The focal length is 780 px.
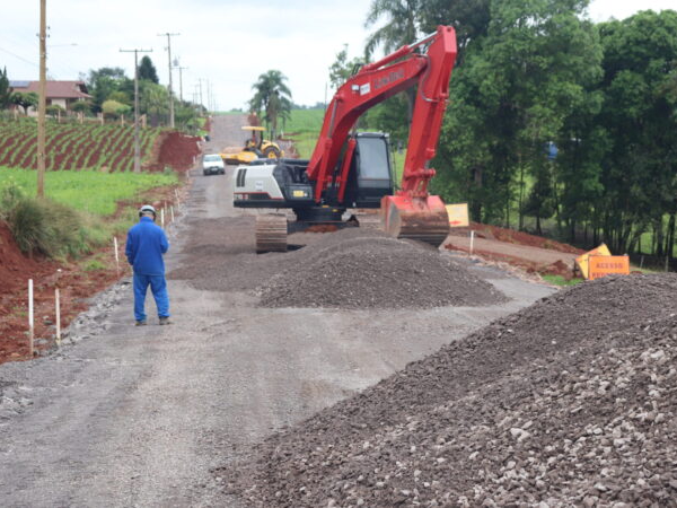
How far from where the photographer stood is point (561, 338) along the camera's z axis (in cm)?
823

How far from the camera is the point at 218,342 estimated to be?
12.2 m

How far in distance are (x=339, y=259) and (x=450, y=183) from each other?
27.9 meters

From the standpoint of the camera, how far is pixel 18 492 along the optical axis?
6.48 metres

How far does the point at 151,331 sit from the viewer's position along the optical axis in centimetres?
1309

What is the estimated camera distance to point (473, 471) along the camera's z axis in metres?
5.33

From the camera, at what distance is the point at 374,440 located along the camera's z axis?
6.60 m

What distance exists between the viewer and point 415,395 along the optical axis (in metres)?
7.77

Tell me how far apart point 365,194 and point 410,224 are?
4.64 meters

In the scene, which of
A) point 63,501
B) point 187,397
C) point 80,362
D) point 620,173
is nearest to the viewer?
point 63,501

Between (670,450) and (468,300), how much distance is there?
10.9m

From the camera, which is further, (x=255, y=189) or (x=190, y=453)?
(x=255, y=189)

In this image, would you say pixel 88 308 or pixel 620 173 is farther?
pixel 620 173

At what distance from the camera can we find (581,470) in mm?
4943

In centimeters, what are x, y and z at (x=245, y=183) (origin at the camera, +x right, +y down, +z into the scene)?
(-280, -213, 2365)

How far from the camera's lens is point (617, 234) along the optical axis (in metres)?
45.7

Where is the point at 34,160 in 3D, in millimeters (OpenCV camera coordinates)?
(-22974, -7040, 59934)

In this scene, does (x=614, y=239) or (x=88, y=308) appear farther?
(x=614, y=239)

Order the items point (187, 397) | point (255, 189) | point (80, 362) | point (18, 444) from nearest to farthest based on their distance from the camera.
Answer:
point (18, 444) → point (187, 397) → point (80, 362) → point (255, 189)

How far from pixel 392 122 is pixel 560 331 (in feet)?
122

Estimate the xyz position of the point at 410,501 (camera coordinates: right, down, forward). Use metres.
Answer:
(0.48, 1.66, 5.24)

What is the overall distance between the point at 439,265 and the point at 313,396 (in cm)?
807

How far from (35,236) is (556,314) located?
1665 centimetres
